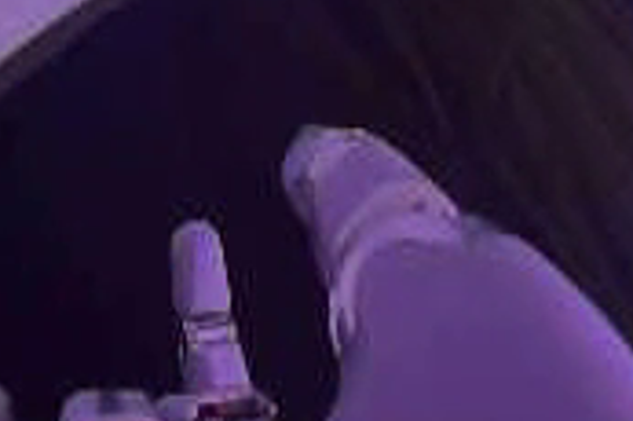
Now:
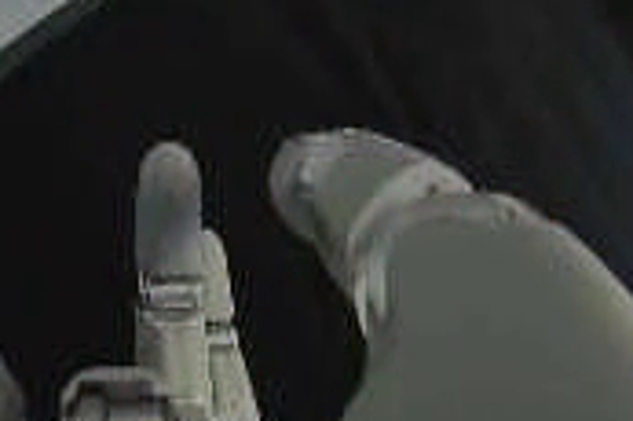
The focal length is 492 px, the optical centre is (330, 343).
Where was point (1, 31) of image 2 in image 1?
[61, 0]
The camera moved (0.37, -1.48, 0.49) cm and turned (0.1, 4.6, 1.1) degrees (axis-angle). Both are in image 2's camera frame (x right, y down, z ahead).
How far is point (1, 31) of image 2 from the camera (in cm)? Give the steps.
Match in image 1: (61, 0)
Lens distortion: too large to triangulate
Depth ≈ 18.0 cm
